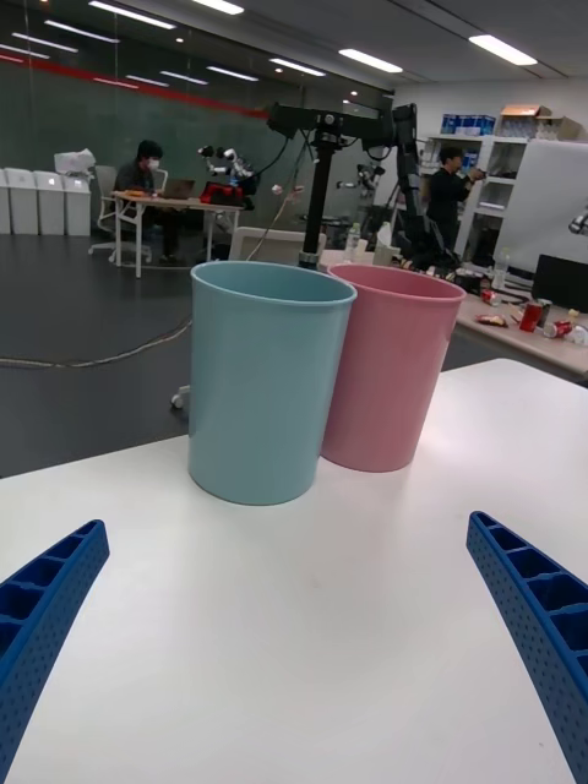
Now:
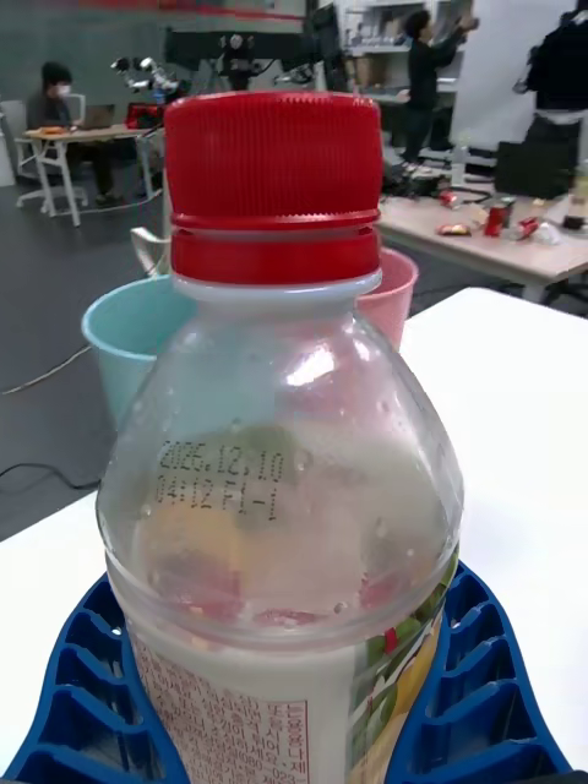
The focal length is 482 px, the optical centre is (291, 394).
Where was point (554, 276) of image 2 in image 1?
[582, 372]
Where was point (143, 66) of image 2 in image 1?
[226, 155]
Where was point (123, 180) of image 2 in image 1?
[186, 246]
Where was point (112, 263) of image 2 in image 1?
[163, 314]
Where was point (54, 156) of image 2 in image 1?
[132, 215]
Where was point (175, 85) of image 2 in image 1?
[250, 174]
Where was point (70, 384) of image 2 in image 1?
[104, 409]
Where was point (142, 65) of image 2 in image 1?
[225, 154]
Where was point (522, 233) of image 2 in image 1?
[556, 332]
